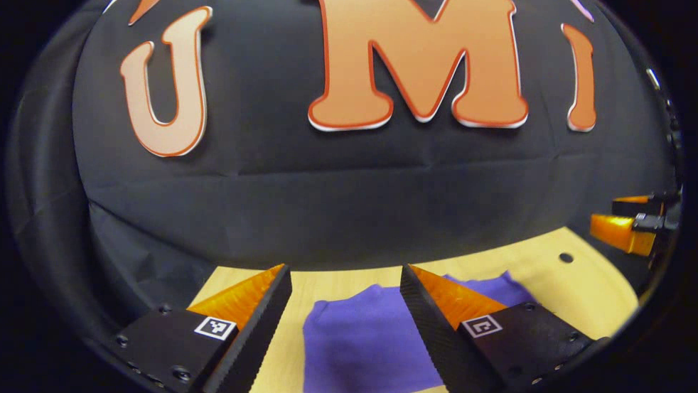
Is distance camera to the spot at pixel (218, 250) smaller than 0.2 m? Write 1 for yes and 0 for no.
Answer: 0
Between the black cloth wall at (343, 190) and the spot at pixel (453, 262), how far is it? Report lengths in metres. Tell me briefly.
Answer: Around 0.371 m, point to point.
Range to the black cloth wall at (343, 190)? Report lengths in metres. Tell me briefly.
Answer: Somewhere near 0.393 m.
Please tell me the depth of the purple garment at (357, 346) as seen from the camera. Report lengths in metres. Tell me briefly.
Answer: I'd say 0.334 m.
